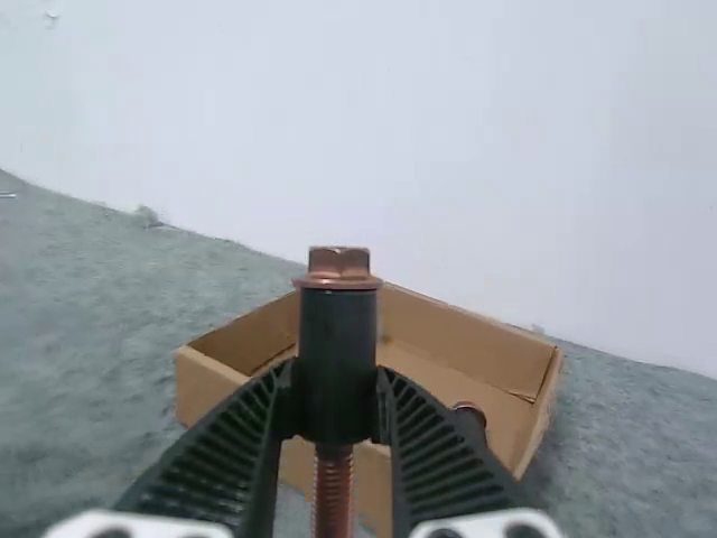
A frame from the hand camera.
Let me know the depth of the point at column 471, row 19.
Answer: roughly 410 mm
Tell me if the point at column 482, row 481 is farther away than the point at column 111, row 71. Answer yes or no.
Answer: no
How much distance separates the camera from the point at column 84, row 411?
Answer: roughly 268 mm
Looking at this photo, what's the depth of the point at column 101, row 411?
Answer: roughly 271 mm
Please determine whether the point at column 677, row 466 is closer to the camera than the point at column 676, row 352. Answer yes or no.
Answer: yes
